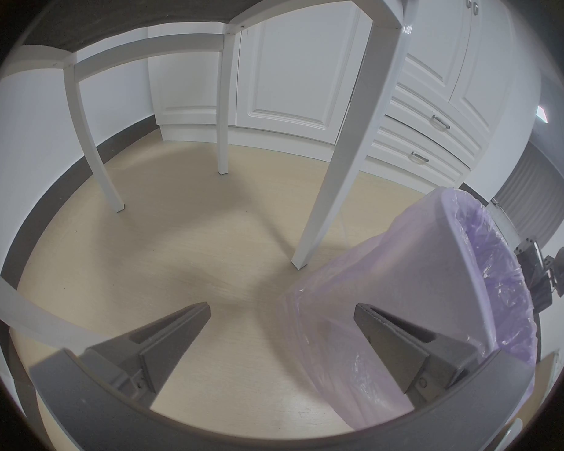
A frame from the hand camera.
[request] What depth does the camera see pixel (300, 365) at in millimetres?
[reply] 189 millimeters.
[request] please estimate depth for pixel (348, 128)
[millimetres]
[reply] 123 millimeters.
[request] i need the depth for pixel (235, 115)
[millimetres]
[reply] 526 millimeters.
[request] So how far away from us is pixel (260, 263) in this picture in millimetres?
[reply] 296 millimeters.
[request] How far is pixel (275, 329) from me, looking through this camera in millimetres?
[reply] 222 millimeters.
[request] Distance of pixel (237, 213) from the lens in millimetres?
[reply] 373 millimeters.
